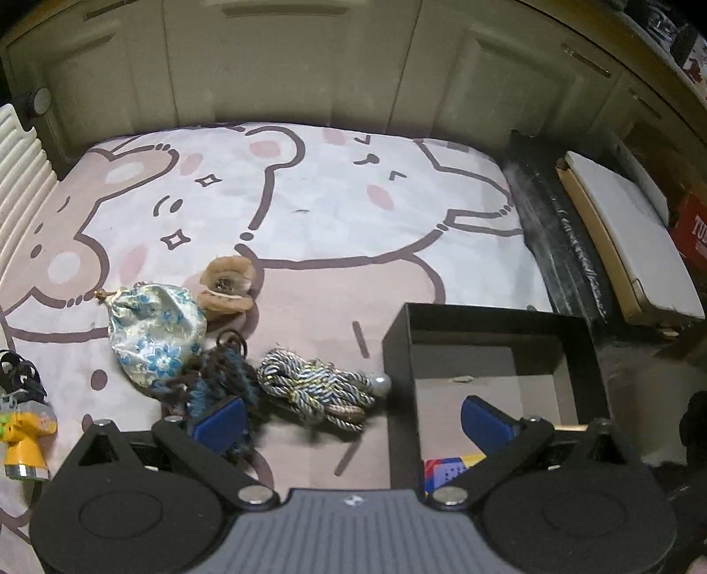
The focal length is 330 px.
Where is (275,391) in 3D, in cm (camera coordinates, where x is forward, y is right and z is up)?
(21.8, -5.9, -6.5)

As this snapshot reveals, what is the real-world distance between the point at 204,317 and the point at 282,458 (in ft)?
0.419

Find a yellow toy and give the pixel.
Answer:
(24, 442)

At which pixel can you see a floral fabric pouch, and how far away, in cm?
[157,331], 22.2 cm

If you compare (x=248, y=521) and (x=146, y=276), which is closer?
(x=248, y=521)

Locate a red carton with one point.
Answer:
(694, 230)

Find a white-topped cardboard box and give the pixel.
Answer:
[628, 239]

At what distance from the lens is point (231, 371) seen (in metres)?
0.201

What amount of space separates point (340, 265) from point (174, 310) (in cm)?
16.4

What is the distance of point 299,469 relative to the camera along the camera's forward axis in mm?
216

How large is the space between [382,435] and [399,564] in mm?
214

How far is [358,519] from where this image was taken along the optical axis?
0.161 ft

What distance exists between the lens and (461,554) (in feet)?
0.125

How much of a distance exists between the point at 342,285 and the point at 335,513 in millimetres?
263

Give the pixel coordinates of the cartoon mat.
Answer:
[309,199]

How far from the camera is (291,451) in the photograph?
22.2cm

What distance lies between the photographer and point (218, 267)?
25.4 centimetres

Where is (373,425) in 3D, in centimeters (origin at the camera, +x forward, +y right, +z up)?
(24.3, 1.2, -10.0)

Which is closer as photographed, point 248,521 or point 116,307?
point 248,521

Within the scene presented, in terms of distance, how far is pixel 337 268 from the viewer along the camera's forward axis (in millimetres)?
317

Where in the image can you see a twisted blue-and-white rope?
(316, 391)

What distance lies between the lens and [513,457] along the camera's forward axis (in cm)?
6.5
